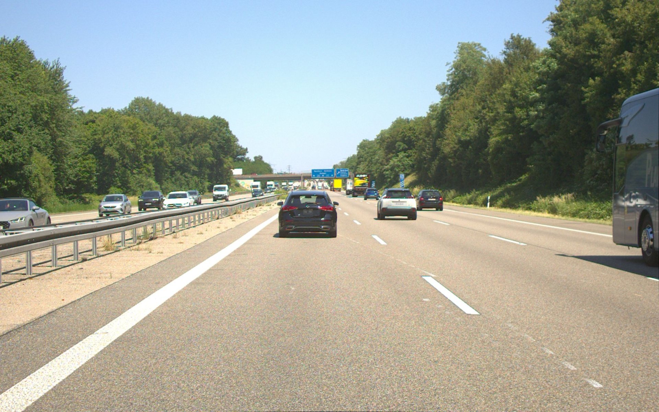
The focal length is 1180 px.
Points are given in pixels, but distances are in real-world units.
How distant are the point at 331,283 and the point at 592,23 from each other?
6184cm

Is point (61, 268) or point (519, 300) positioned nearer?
point (519, 300)

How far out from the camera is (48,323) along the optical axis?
12563 millimetres

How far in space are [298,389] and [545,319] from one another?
5308mm

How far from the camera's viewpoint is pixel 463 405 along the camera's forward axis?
8.07 metres

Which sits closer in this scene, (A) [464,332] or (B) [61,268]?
(A) [464,332]

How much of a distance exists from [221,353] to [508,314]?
4.47 metres

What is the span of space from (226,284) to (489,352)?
763 cm

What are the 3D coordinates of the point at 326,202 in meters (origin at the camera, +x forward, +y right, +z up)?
(33.91, -0.01, -0.01)

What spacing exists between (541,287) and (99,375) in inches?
371

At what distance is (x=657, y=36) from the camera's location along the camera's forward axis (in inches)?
2618

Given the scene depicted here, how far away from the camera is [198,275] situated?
62.9 ft

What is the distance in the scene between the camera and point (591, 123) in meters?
76.1

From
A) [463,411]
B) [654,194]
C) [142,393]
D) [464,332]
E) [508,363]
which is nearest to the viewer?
[463,411]

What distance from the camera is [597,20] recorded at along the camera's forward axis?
260 feet

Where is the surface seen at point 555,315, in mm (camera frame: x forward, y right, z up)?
(13685, 2653, -1311)

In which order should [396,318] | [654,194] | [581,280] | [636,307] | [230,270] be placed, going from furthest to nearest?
[654,194]
[230,270]
[581,280]
[636,307]
[396,318]

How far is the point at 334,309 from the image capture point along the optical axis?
14.2m

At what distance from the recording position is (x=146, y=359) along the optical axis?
33.0 feet

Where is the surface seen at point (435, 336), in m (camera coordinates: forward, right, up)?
(11.61, 1.06, -1.32)

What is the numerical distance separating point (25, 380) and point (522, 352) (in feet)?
14.3

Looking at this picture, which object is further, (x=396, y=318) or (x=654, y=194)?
(x=654, y=194)

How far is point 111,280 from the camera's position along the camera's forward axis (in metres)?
18.1
